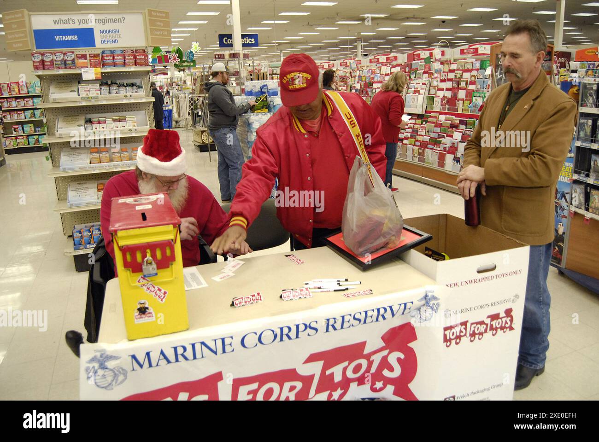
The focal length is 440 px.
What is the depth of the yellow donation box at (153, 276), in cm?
116.8
